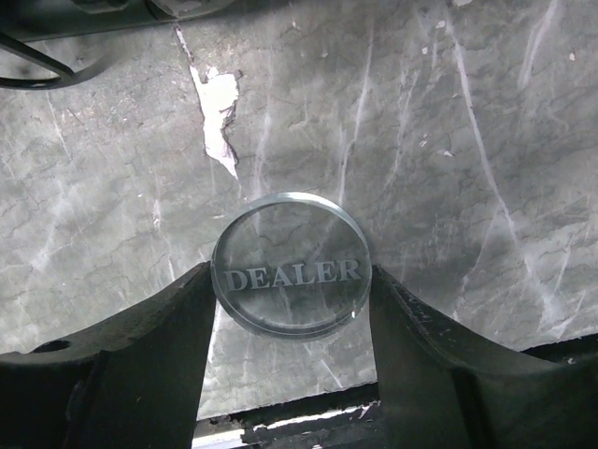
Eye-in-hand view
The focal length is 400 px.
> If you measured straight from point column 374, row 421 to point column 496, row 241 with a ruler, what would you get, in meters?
0.097 meters.
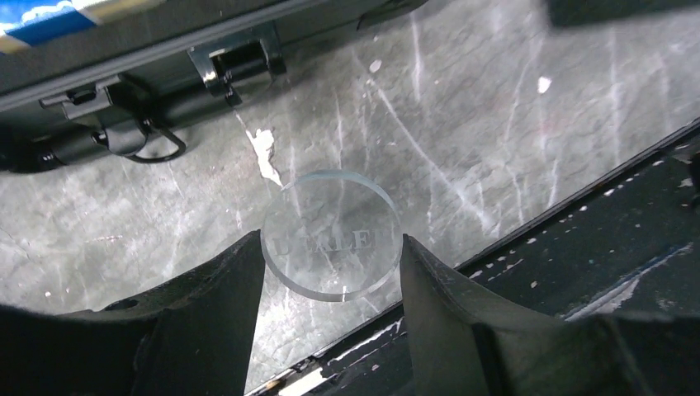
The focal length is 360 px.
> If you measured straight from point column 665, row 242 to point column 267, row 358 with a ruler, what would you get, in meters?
0.277 meters.
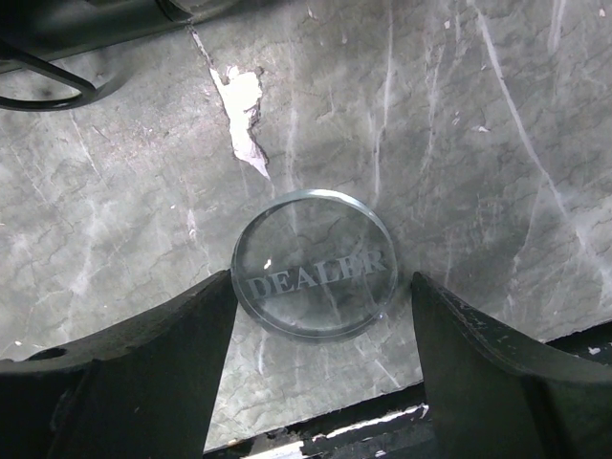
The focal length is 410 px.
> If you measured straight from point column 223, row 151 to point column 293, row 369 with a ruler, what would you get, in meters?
0.090 meters.
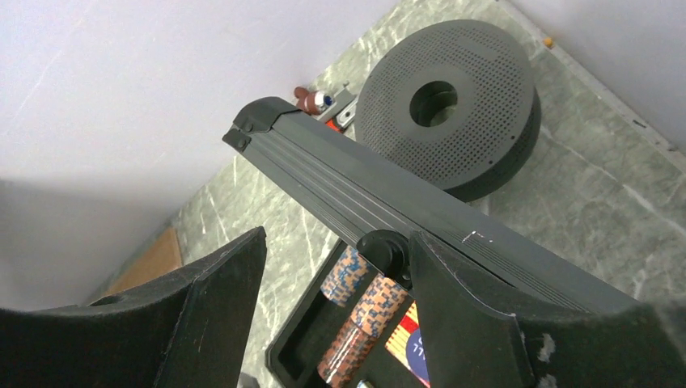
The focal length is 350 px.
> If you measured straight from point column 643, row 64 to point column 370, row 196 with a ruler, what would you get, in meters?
0.282 meters.
